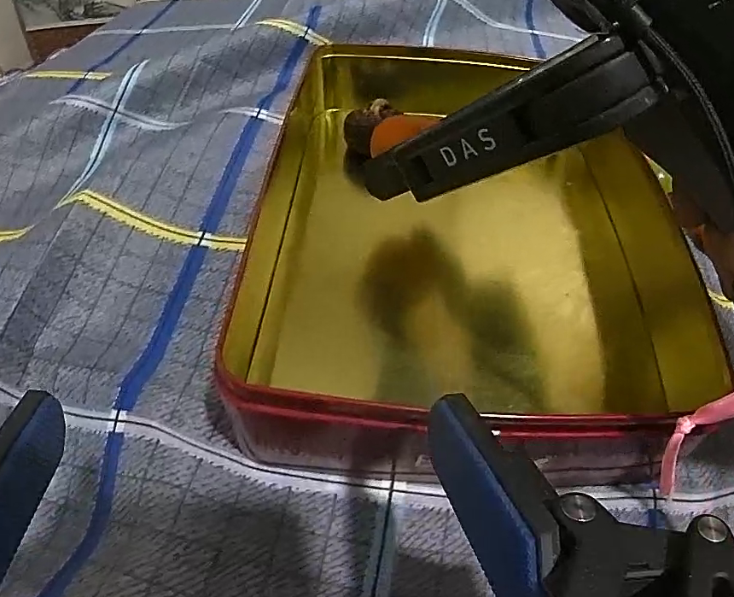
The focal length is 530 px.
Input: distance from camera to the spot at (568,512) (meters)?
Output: 0.080 m
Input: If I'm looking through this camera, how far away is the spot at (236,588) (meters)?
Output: 0.141 m
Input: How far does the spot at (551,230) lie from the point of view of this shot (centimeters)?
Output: 26.3 cm
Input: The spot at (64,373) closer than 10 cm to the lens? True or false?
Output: false
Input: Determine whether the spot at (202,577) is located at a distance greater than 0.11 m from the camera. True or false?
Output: true
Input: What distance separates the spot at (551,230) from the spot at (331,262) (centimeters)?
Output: 11.8 cm
